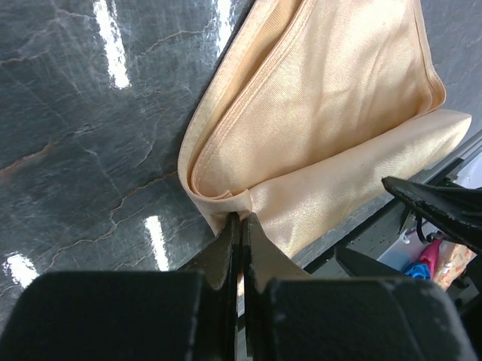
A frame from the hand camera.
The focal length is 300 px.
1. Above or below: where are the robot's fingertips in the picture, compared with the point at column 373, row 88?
below
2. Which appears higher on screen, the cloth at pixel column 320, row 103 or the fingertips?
the cloth at pixel column 320, row 103
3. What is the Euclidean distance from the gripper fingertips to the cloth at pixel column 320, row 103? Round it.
about 0.08 m
